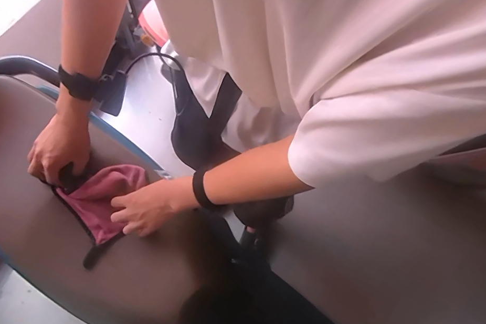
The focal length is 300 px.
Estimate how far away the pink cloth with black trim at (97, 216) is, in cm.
56.9
